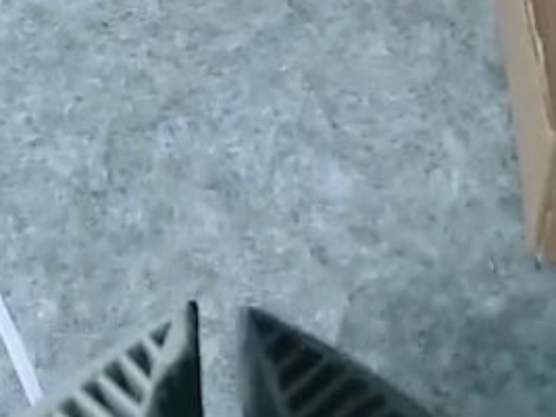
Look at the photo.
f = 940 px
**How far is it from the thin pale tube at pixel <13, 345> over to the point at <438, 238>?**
9.9 cm.

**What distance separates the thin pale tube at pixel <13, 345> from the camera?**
21.6 cm.

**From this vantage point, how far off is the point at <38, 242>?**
23.0 cm.

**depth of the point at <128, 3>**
26.1 cm.

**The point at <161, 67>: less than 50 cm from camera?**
Yes.

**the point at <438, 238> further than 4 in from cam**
Yes.

